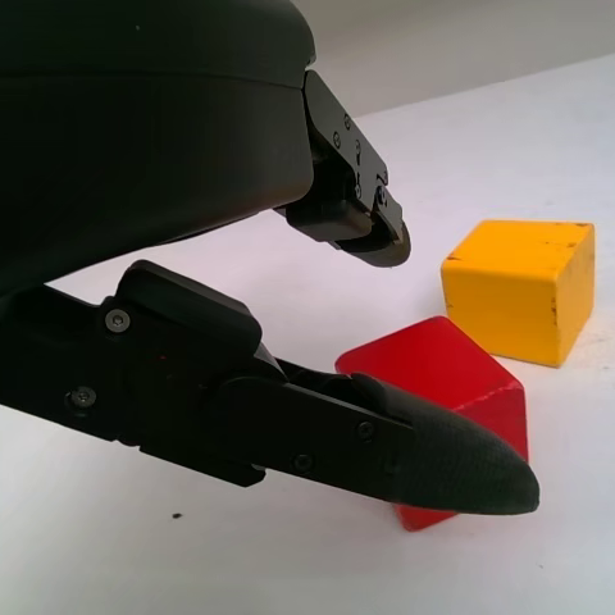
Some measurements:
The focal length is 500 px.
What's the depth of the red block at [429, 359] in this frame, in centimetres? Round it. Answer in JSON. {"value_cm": 16}
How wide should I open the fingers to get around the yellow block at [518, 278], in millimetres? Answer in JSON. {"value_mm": 64}
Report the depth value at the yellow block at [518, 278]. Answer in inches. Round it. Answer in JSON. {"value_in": 7}
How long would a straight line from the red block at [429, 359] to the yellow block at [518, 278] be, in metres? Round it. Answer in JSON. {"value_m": 0.05}
